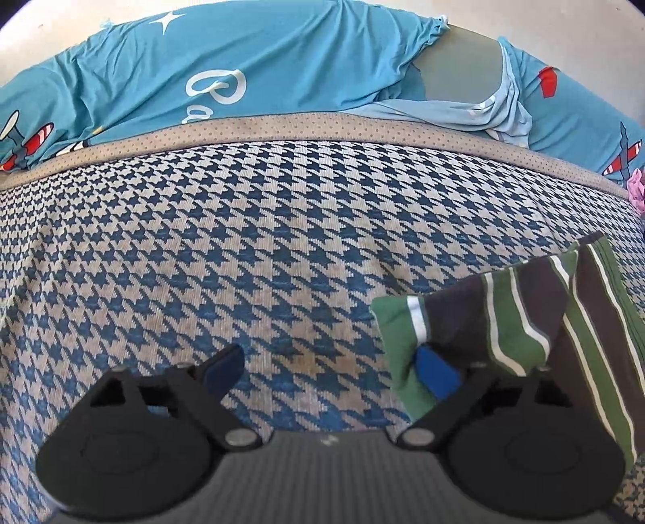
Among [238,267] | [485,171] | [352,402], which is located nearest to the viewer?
[352,402]

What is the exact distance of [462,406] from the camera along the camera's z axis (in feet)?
0.224

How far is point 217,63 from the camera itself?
268 mm

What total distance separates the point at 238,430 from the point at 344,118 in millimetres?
334

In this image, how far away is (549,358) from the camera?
0.501 ft

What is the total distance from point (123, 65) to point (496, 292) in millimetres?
462

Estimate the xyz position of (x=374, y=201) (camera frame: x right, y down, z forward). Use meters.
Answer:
(0.039, -0.066, 0.251)

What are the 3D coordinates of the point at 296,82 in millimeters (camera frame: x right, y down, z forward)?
(-39, -229, 295)

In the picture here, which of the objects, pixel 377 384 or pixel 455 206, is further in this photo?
pixel 455 206

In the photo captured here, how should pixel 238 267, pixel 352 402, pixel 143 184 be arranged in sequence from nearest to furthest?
pixel 352 402
pixel 238 267
pixel 143 184

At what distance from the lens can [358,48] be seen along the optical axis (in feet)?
0.902

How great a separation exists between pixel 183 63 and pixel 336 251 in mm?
300

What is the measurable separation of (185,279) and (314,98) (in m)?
0.256

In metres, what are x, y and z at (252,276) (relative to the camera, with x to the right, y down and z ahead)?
(-0.052, -0.001, 0.199)

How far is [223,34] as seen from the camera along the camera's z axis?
0.249 m

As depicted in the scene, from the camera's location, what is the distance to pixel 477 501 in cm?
4.0

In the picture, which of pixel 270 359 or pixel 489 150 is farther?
pixel 489 150

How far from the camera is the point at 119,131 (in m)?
0.279

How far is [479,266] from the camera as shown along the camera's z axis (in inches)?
8.69

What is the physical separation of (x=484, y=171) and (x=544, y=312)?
21.5cm

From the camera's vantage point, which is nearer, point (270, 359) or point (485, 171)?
point (270, 359)

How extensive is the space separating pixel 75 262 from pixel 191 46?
0.273m

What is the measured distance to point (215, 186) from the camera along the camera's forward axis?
0.250m
